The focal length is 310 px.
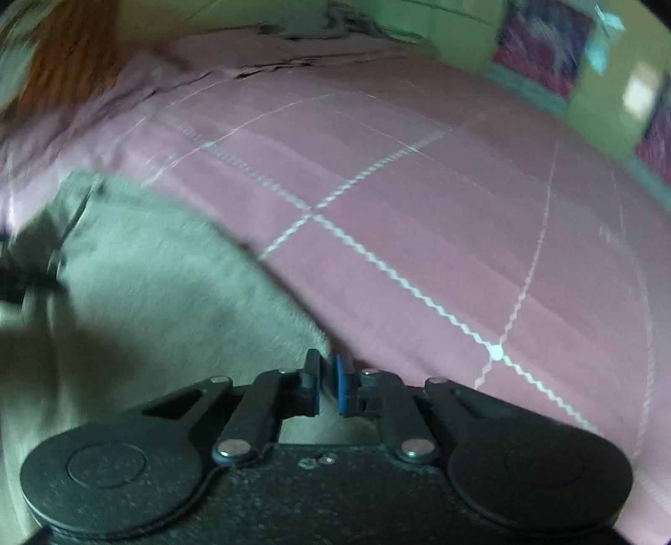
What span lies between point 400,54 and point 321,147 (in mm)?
707

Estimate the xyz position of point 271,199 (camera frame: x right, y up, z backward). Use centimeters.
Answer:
(-4.8, 6.7, -23.2)

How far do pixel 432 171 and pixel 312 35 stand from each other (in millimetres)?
659

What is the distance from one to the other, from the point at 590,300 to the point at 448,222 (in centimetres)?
14.6

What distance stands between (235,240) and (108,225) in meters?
0.110

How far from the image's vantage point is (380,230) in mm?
220

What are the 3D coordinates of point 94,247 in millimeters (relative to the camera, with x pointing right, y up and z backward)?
(-185, 30, -189)

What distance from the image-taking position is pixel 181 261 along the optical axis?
0.558ft

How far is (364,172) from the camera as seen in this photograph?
26.2 centimetres

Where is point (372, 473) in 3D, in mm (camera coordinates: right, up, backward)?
(7, -35, -50)

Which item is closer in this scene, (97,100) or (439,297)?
(439,297)

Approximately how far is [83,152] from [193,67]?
25.8 cm

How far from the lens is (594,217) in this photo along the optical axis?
282 mm

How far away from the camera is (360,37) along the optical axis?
0.676 meters

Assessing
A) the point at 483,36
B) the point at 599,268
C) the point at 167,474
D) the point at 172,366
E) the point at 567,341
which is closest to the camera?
the point at 167,474

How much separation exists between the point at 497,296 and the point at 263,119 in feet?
1.002

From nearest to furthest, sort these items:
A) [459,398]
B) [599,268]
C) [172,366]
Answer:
[459,398] → [172,366] → [599,268]

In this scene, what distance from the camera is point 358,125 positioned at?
32.3cm

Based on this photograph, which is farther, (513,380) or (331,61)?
(331,61)

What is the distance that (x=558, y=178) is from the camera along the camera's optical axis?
33.0 cm

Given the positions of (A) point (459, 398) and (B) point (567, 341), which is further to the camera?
(B) point (567, 341)

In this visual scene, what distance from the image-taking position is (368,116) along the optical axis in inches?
13.50

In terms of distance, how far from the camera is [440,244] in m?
0.216
